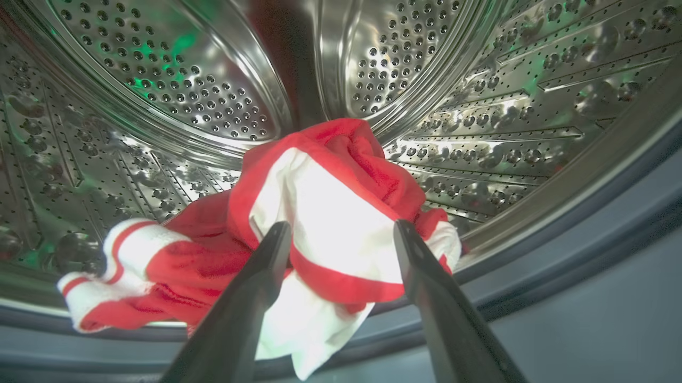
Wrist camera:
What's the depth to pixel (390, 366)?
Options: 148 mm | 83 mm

148 mm

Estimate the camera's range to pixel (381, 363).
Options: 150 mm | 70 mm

150 mm

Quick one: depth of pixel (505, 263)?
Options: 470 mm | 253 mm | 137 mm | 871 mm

137 mm

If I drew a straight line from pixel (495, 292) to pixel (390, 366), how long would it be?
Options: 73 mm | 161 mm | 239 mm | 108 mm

73 mm

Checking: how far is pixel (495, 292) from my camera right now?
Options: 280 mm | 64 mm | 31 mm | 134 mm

134 mm

